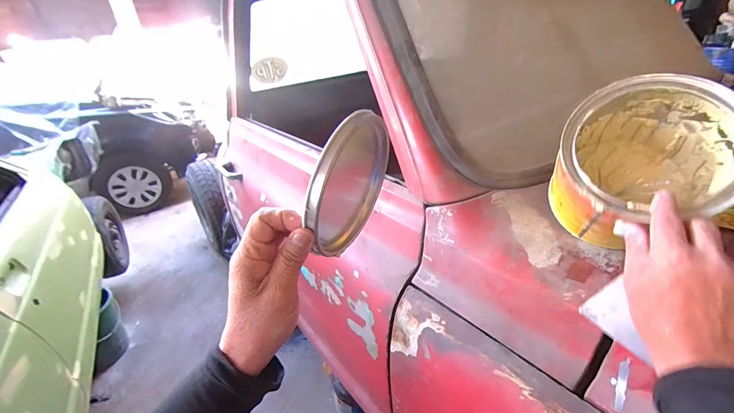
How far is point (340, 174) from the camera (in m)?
0.32
